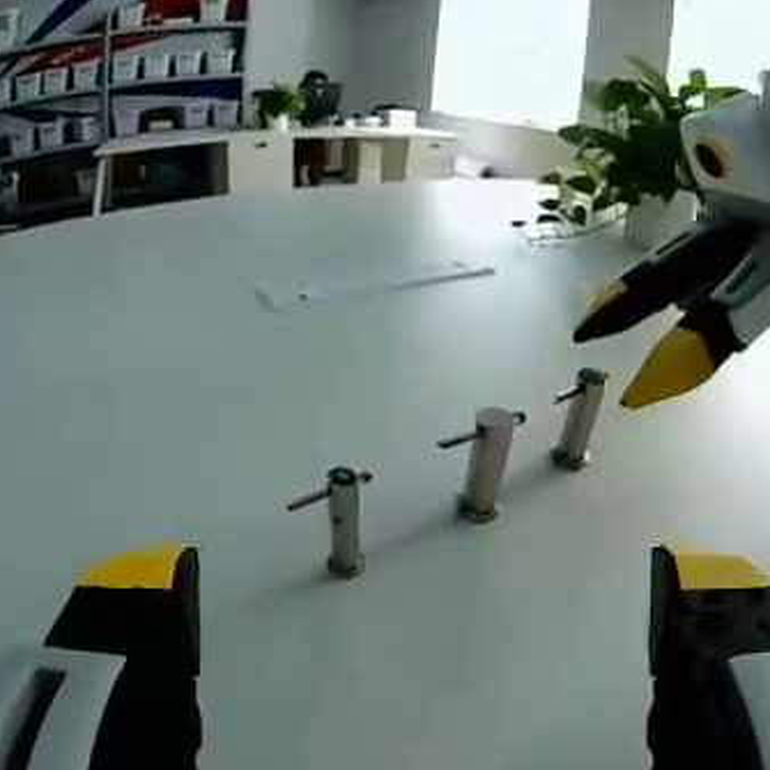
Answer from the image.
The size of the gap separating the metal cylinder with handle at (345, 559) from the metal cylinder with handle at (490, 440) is 4 cm.
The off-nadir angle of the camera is 57°.
